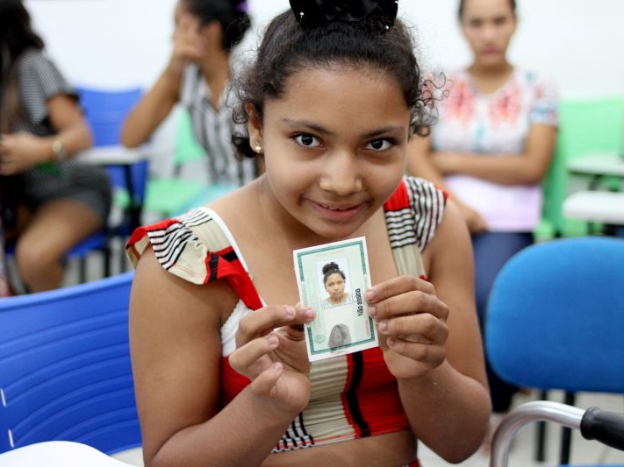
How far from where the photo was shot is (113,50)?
238 inches

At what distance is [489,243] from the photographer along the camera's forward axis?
318 centimetres

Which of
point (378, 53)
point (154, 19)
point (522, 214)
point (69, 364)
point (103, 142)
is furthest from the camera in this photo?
point (154, 19)

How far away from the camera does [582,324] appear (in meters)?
1.88

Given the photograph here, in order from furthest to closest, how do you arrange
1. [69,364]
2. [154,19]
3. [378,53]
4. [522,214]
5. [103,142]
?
1. [154,19]
2. [103,142]
3. [522,214]
4. [69,364]
5. [378,53]

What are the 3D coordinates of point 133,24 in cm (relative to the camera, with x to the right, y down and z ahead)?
(-144, -169, 597)

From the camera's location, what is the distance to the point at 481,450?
2817 millimetres

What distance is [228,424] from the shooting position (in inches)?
47.5

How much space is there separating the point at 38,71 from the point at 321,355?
2816 mm

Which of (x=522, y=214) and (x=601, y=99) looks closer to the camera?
(x=522, y=214)

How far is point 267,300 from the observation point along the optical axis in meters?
1.32

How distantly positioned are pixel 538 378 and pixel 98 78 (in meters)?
5.09

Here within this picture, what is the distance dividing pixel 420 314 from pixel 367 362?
23 centimetres

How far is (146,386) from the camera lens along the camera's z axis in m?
1.27

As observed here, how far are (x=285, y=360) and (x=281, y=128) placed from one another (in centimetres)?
38

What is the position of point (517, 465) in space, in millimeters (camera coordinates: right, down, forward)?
(767, 869, 2774)

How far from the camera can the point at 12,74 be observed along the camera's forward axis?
3.42m

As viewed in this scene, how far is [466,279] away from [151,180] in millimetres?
3645

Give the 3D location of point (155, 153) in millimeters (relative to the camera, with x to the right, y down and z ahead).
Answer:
(-822, -420, 3884)

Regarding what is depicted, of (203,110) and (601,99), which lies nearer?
(203,110)

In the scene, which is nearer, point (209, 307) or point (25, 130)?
point (209, 307)

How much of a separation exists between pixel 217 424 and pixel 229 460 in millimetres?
62

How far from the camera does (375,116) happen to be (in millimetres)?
1175
